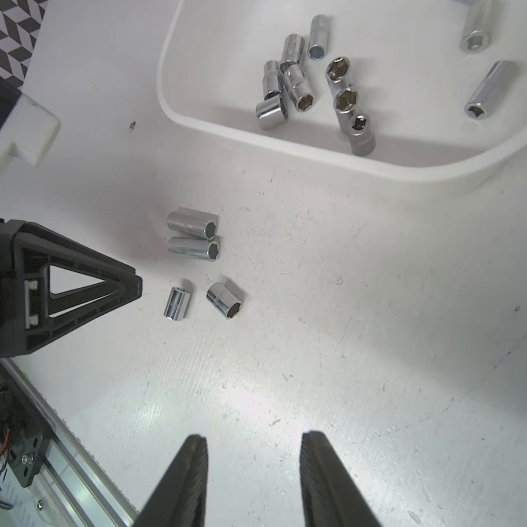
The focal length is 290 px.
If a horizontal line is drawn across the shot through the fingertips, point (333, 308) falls above it.
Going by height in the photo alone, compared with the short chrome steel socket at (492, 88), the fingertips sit lower.
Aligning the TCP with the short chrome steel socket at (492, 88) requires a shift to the right.
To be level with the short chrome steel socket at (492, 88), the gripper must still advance 5 in.
